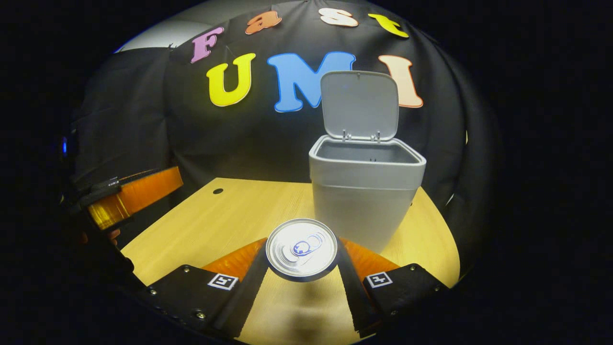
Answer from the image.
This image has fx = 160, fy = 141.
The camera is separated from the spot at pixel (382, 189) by 0.210 m.
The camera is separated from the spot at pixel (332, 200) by 0.249 m.
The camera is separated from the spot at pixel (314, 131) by 0.579 m.
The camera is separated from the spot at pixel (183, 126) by 0.593 m.
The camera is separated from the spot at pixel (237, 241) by 0.378 m.
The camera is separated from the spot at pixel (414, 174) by 0.188 m.
